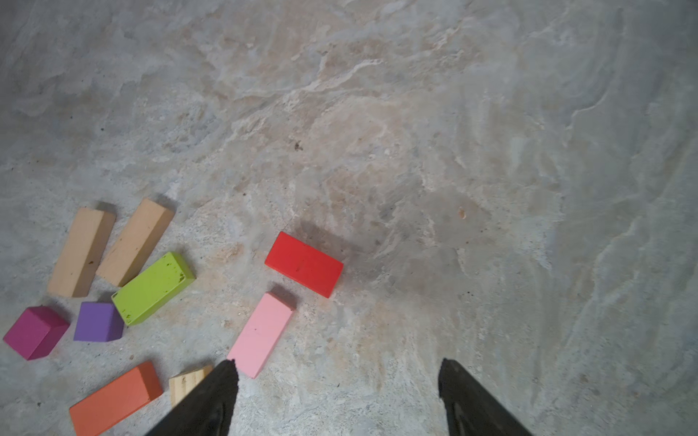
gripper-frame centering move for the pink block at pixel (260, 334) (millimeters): left 63 and down 78
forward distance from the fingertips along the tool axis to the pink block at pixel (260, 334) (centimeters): 8.8
